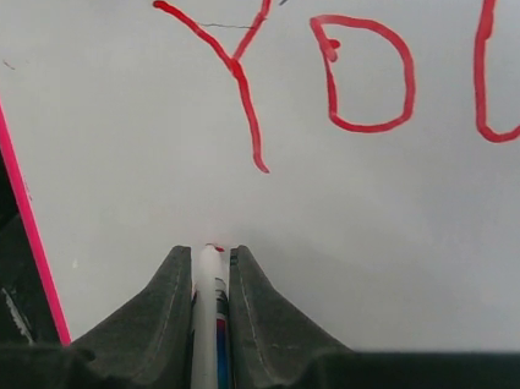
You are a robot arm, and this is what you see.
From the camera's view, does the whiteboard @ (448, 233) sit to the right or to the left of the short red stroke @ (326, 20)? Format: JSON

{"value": "right"}

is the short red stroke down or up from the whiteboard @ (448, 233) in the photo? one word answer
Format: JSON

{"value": "up"}

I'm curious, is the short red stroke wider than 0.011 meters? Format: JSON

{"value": true}

